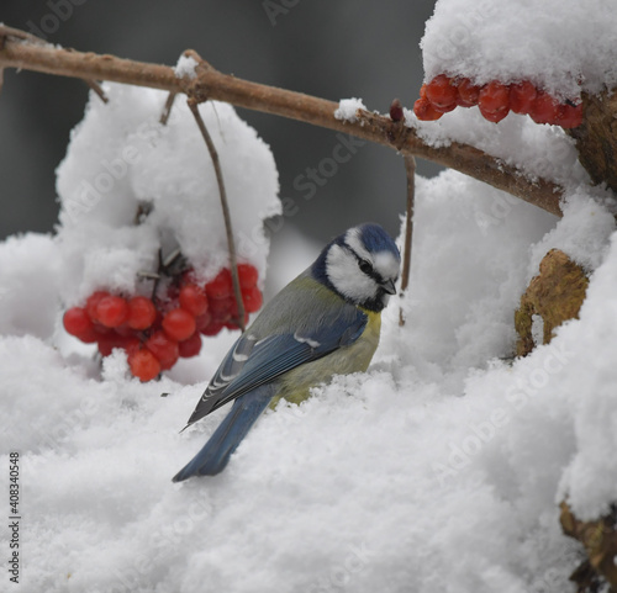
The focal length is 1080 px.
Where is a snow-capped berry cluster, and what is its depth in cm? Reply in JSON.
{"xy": [164, 318], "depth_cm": 37.2}
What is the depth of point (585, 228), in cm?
29.0
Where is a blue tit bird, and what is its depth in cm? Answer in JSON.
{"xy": [301, 339], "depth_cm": 37.3}
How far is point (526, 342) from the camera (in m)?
0.305
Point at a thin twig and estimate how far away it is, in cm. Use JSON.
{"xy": [222, 206], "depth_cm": 36.2}
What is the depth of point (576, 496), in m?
0.239
